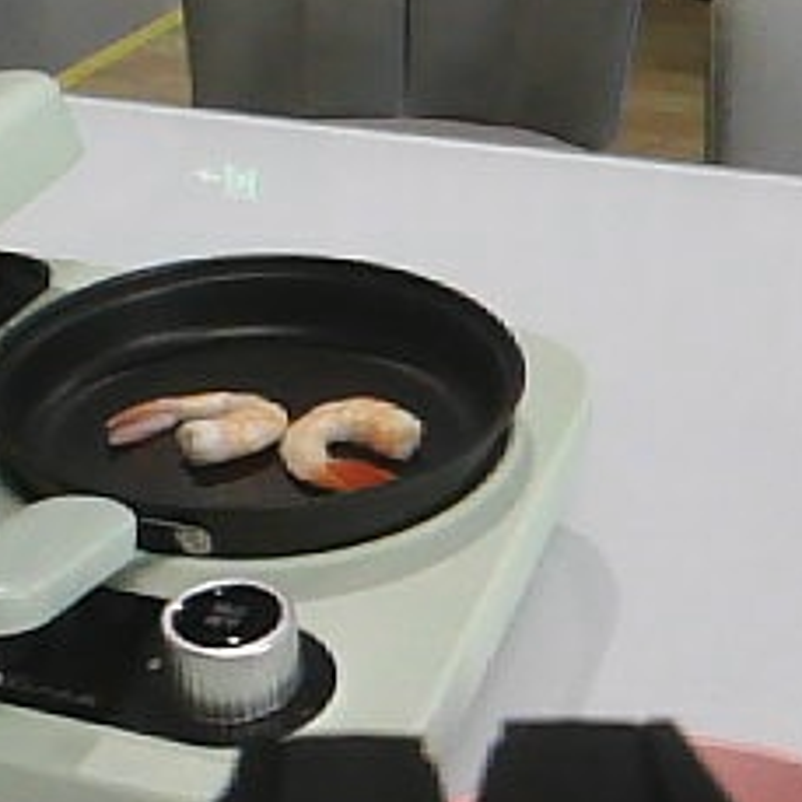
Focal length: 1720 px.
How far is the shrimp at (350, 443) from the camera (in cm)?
50.2
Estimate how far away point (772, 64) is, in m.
1.234
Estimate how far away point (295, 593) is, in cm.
44.9
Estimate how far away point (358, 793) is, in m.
0.103
